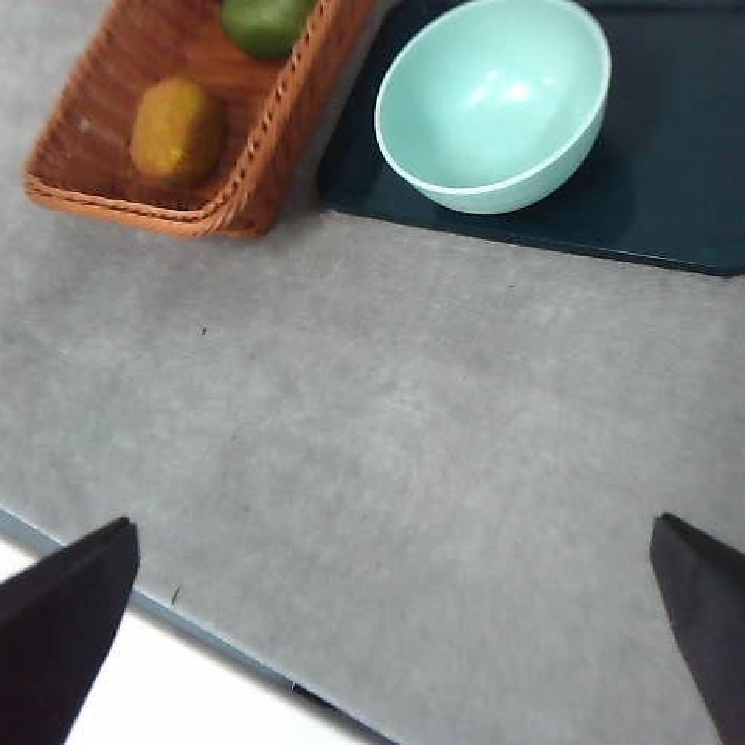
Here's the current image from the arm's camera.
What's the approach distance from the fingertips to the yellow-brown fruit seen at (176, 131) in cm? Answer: Approximately 35.5 centimeters
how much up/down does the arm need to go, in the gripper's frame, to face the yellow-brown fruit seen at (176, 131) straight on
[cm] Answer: Up 5.3 centimeters
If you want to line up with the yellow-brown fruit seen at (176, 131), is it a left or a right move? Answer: Left
